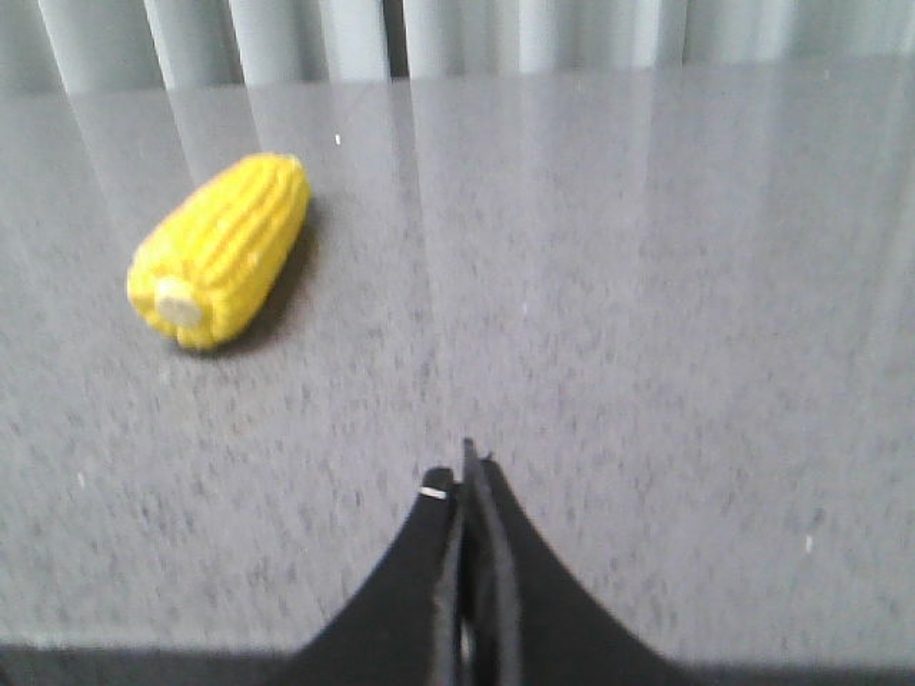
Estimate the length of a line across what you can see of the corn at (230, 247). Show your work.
True size ≈ 5.1 cm
Opposite edges: (176, 209), (274, 277)
Size in pixels = √((274 - 176)² + (277 - 209)²) = 119 px
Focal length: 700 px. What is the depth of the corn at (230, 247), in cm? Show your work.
Depth = focal length · true size / size in pixels = 700 · 5.1 / 119 = 30.0 cm
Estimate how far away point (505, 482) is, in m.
0.103
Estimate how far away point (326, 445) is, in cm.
24.0
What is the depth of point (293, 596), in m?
0.189
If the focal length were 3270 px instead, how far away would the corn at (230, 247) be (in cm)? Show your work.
Depth = focal length · true size / size in pixels = 3270 · 5.1 / 119 = 140.1 cm
